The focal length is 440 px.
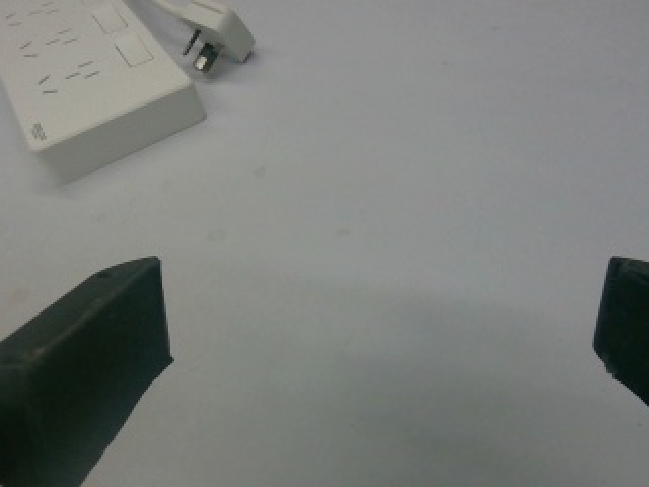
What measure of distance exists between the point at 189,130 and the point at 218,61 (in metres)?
0.066

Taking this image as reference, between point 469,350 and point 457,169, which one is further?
point 457,169

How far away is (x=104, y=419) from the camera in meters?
0.072

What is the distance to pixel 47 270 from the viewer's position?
20.2 cm

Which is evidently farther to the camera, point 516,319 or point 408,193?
point 408,193

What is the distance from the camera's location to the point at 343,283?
0.607 ft

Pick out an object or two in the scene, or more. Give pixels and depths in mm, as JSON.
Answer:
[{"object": "power strip", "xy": [86, 78], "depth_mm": 245}, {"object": "plug", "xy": [218, 35], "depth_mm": 260}]

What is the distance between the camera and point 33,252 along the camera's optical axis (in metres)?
0.209

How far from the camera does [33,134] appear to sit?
0.723 feet

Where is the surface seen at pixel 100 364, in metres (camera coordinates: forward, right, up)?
(0.071, -0.036, -0.019)

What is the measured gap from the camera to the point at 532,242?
0.189 metres

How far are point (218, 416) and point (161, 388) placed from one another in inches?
0.99

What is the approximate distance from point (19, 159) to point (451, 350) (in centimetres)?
24.8

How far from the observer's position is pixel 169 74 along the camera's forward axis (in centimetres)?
24.1

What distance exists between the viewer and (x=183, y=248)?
20.3cm

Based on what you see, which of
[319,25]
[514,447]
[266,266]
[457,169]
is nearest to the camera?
[514,447]

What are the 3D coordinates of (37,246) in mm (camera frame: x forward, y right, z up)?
(211, -135, -1)

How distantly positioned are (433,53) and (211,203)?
16.8 cm
